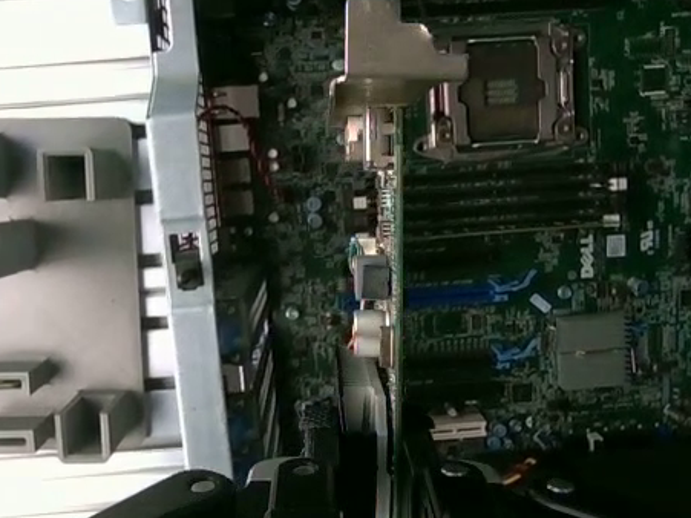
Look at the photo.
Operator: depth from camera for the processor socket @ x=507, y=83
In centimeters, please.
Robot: around 34.6 cm
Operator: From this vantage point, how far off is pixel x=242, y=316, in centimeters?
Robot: around 25.3 cm
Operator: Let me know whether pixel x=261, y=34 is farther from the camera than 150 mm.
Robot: yep
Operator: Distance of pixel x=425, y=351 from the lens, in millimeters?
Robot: around 369 mm
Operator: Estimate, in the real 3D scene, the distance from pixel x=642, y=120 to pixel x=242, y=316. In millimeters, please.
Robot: around 263 mm
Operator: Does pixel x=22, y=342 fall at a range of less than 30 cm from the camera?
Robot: nope
